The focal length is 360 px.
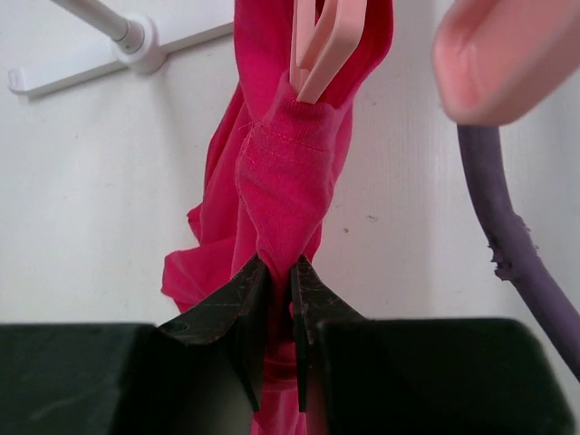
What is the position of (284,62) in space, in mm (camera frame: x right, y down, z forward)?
(-4, -76, 167)

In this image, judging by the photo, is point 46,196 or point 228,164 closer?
point 228,164

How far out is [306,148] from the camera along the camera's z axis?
127 millimetres

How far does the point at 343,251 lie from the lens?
344mm

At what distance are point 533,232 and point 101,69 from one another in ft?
1.581

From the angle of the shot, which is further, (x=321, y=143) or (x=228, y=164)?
(x=228, y=164)

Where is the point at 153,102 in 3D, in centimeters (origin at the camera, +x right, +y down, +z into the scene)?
(-15.9, -13.7, 40.3)

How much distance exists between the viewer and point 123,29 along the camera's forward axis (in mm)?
355

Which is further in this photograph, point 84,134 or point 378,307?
point 84,134

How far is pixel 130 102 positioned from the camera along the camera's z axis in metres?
0.411

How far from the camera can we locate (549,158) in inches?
11.74

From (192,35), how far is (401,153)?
25.0cm

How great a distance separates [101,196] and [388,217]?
33.2 centimetres

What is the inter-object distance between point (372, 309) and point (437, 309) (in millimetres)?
57

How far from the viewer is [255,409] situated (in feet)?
0.334

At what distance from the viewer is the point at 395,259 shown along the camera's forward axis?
33.1cm

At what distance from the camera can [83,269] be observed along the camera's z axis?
0.427 m

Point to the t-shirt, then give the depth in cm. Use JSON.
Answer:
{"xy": [281, 172], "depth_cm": 12.8}
